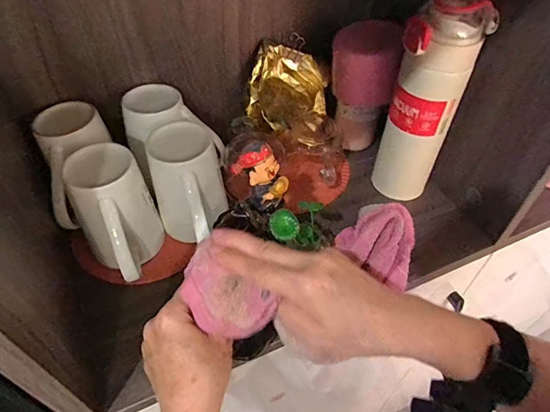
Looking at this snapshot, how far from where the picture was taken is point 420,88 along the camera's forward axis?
0.404 meters

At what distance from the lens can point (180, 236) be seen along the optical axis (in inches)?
18.16

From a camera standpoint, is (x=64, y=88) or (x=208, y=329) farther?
(x=64, y=88)

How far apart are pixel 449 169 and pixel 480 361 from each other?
0.260m

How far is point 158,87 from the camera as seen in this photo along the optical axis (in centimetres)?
45.8

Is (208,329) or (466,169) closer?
(208,329)

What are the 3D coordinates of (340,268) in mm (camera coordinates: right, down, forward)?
(48, 45, 300)

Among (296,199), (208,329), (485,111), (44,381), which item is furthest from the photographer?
(296,199)

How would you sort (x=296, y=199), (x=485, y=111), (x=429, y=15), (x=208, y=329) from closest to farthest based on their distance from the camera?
(x=208, y=329)
(x=429, y=15)
(x=485, y=111)
(x=296, y=199)

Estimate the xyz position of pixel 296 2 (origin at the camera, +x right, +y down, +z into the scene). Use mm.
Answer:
(26, -240, 486)

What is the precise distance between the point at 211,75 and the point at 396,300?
1.149ft

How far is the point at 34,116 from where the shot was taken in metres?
0.425

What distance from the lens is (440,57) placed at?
1.238ft

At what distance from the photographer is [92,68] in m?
0.434

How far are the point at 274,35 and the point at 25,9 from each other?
261mm

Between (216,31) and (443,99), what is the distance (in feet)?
0.845

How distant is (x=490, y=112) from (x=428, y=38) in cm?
11.7

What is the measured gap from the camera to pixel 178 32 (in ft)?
1.488

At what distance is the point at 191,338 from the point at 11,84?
12.07 inches

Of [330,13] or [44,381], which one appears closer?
[44,381]

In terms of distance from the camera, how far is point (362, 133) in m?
0.554

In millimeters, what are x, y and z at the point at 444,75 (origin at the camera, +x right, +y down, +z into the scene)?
(160, -124, 391)

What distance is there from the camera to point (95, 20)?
1.337 ft
